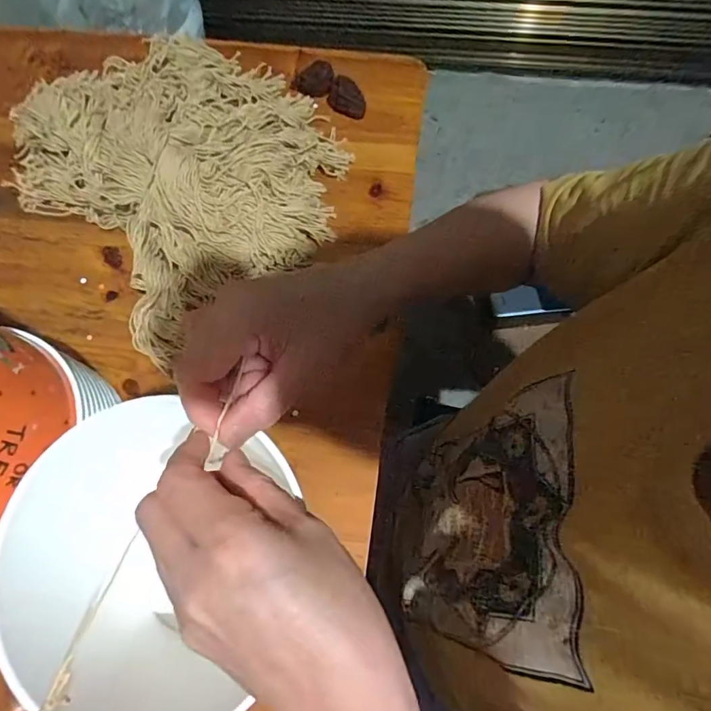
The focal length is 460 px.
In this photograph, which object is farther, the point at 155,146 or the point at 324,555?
the point at 155,146

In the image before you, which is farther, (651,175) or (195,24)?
(195,24)

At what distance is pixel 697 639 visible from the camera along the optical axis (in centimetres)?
17.1

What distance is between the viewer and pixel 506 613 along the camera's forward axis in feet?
0.831

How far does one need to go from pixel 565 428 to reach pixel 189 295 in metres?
0.315

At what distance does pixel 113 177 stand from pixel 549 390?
1.343 ft

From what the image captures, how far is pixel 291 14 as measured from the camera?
4.651 feet

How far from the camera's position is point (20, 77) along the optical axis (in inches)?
20.55

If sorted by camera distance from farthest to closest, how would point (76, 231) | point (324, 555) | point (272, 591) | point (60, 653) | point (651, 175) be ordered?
point (76, 231)
point (651, 175)
point (60, 653)
point (324, 555)
point (272, 591)

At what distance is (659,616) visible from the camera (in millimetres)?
184

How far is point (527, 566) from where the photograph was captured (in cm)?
25.7

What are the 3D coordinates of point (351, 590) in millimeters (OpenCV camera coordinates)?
(-2, 93, 179)

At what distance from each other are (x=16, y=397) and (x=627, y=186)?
1.262 ft

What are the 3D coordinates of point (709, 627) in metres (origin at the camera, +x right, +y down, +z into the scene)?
(0.130, 0.100, 0.168)

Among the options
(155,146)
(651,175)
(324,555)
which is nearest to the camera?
(324,555)

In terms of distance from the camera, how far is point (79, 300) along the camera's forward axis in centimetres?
42.9

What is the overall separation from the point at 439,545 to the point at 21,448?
28.3 centimetres

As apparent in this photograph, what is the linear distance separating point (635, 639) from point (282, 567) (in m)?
0.151

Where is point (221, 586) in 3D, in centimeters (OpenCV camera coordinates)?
(-4.9, 8.4, 16.5)

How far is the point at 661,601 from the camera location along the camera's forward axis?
0.604 ft

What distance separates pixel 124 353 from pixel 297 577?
1.035ft

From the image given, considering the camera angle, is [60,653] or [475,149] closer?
[60,653]

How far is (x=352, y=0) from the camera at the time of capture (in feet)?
4.460
